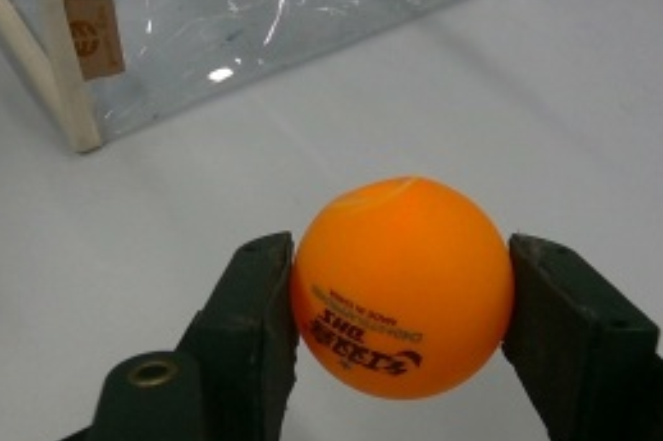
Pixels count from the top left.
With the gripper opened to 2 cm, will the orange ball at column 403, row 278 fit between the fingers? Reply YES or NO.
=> NO
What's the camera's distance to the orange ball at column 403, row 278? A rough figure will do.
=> ~3 in
